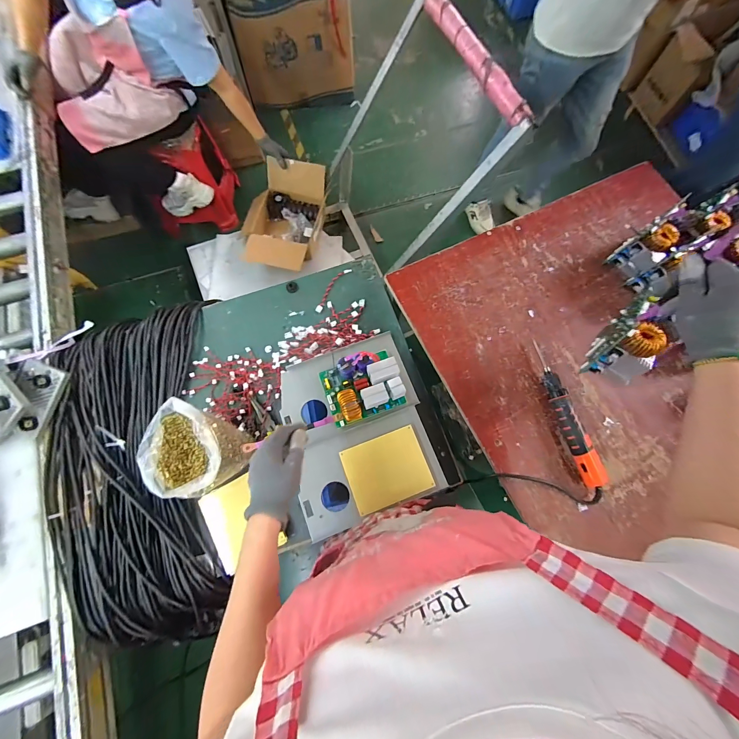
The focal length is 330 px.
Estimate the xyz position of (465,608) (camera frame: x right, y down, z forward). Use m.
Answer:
(0.069, 0.172, 0.234)

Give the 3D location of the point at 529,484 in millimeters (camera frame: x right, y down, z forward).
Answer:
(315, 226, 641)

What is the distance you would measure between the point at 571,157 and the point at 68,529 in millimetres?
2030

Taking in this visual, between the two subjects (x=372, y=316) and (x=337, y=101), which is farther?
(x=337, y=101)

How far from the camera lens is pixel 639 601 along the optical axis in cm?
19.9

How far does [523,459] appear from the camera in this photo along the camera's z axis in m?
0.660

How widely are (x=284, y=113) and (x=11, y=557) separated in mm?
2360

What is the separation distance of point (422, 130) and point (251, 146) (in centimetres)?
104.9

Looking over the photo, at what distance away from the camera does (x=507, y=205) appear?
5.759 feet

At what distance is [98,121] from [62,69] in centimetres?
31.3

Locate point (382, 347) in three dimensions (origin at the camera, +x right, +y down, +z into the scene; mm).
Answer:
(27, -48, 700)

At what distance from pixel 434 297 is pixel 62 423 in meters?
0.874

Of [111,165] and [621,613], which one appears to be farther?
[111,165]

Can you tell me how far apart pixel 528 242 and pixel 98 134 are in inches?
57.84

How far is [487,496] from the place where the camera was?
40.54 inches

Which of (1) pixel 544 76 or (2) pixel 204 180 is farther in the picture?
(2) pixel 204 180

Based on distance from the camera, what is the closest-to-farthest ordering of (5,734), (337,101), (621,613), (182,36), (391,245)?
1. (621,613)
2. (5,734)
3. (182,36)
4. (391,245)
5. (337,101)

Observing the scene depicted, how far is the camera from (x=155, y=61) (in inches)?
39.57

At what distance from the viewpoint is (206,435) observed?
607mm

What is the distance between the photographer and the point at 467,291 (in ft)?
2.505

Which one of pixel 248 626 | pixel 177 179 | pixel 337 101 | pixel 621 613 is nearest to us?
pixel 621 613

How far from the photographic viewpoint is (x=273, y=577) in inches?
15.38

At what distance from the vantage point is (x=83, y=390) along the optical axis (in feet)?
2.369
